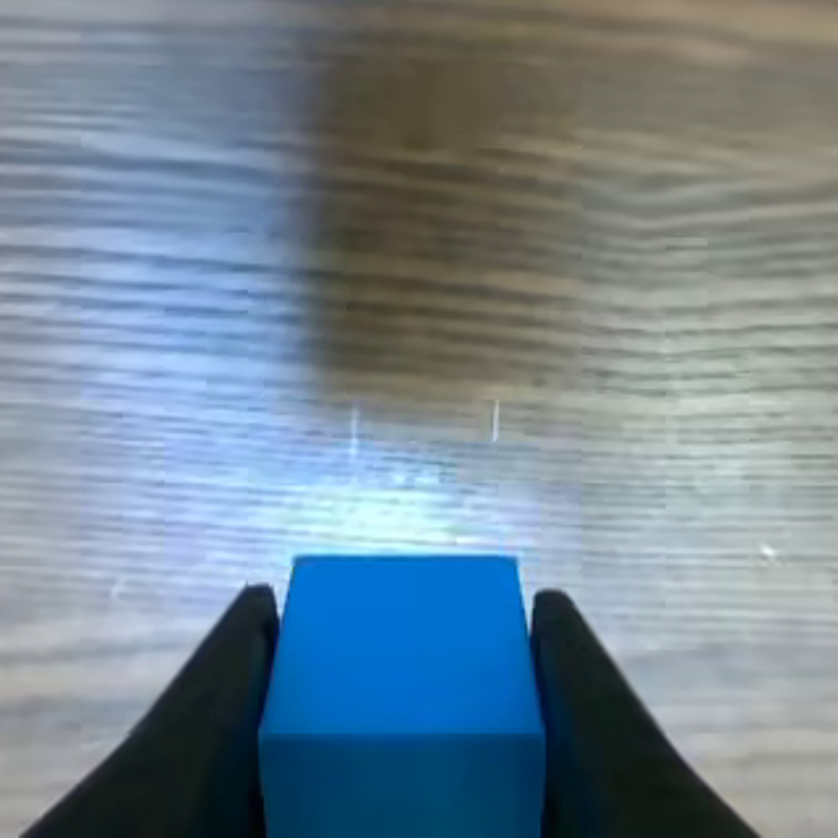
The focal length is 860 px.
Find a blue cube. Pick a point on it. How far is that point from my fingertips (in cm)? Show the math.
Where the fingertips would meet: at (414, 640), depth ≈ 9.9 cm
Blue cube: at (400, 732), depth ≈ 7.3 cm
Forward = object depth − fingertip depth = 7.3 − 9.9 = -2.6 cm
Right of the fingertips ≈ -0.1 cm
Down from the fingertips ≈ 0.0 cm
Distance = √(forward² + right² + down²) = √((-2.6)² + (-0.1)² + 0.0²) = 2.6 cm
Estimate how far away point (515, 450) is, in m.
0.161
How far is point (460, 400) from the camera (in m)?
0.158
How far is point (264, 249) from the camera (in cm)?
15.0
